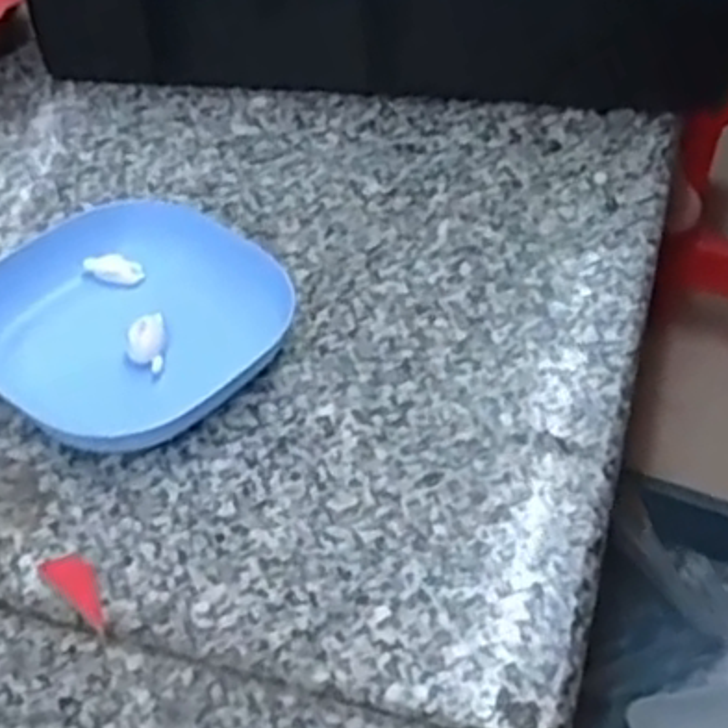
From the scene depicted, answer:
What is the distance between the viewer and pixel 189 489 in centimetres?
49.3

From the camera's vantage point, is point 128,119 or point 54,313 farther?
point 128,119

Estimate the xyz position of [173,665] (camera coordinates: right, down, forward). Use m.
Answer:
(-0.070, 0.110, 0.433)

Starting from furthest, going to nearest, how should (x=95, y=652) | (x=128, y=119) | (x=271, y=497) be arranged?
(x=128, y=119) → (x=271, y=497) → (x=95, y=652)

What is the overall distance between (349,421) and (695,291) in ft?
4.062

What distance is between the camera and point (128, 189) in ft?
2.117

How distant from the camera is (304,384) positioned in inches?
21.07

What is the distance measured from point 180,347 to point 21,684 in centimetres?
17.4

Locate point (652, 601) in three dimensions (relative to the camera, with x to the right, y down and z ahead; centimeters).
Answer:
(29.9, 24.5, 123.5)

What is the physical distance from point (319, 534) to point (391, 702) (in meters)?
0.079

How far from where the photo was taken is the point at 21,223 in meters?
0.623

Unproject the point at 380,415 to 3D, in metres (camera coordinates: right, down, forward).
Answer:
(0.007, 0.023, 0.524)

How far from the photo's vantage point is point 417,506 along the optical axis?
19.19 inches

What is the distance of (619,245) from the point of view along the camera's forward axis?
0.606 m

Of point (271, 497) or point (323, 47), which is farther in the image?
point (323, 47)

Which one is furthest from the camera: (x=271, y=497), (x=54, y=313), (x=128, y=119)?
(x=128, y=119)

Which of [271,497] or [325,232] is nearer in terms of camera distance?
[271,497]

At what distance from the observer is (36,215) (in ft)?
2.061

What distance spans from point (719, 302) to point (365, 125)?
3.657ft

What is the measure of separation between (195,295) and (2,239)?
0.128 m

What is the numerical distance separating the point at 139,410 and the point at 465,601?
166 mm

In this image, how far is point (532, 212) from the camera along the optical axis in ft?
2.061

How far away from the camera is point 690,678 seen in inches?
50.14
